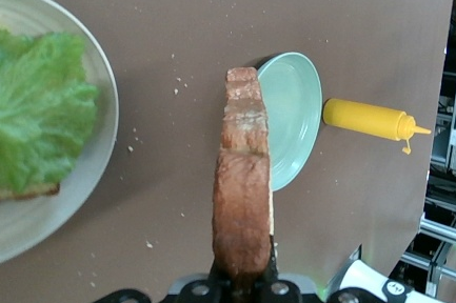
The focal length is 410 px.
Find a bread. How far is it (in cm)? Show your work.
Position in the image: (242, 196)
Opposite edges: (215, 176), (269, 176)
Apparent size = 269 - 215 = 54 px
Actual size ≈ 1.8 cm
Distance from the camera = focal length * actual size / apparent size = 410 * 1.8 / 54 = 13.7 cm
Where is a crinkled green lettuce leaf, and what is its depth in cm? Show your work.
Position in the image: (15, 103)
Opposite edges: (15, 35), (15, 189)
Apparent size = 189 - 35 = 154 px
Actual size ≈ 11.1 cm
Distance from the camera = focal length * actual size / apparent size = 410 * 11.1 / 154 = 29.6 cm
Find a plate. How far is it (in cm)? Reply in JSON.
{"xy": [289, 77], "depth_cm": 59.1}
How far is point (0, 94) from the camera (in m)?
0.278
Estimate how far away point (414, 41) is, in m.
1.091
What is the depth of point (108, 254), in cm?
40.4
